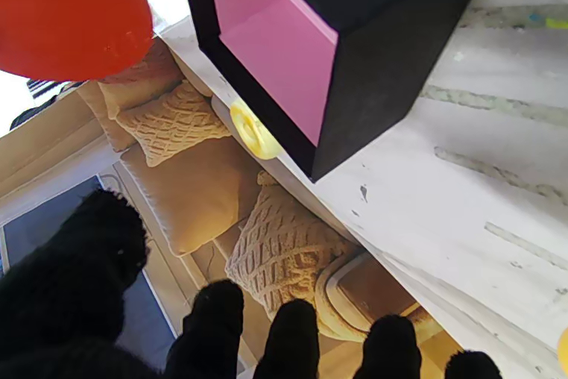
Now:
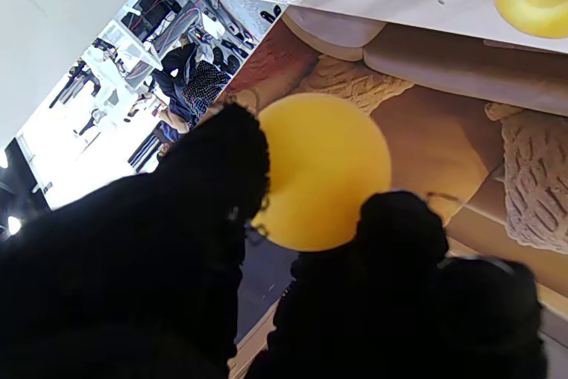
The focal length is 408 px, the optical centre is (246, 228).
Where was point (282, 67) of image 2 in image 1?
[151, 76]
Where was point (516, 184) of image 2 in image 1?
[247, 235]
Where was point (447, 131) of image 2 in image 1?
[231, 181]
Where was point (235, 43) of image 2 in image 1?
hidden
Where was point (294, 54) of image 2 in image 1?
[165, 69]
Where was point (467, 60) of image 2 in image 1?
hidden
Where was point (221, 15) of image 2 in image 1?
out of view
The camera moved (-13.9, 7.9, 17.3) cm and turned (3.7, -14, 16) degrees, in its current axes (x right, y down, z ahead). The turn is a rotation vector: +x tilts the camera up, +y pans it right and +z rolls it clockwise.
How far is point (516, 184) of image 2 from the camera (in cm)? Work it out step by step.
Same point in image 1: (247, 235)
Lens distortion: small
With the camera's turn undone = (247, 235) rotated by (-3.7, 14, -16) degrees = (353, 247)
Shift in x = 353 − 516 = -163 px
Pixels from centre = 353 − 246 = 107 px
Depth = (focal length × move right − pixels from centre × move ahead) / shift = (408 × (-13.9) − 107 × 17.3) / (-163) = (-5671.2 − 1851.1) / (-163) = -7522.3 / (-163) = 46.1 cm
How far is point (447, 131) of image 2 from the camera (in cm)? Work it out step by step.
Same point in image 1: (231, 181)
Lens distortion: small
With the camera's turn undone = (231, 181) rotated by (-3.7, 14, -16) degrees = (321, 199)
Shift in x = 321 − 447 = -126 px
Pixels from centre = 321 − 246 = 75 px
Depth = (focal length × move right − pixels from centre × move ahead) / shift = (408 × (-13.9) − 75 × 17.3) / (-126) = (-5671.2 − 1297.5) / (-126) = -6968.7 / (-126) = 55.3 cm
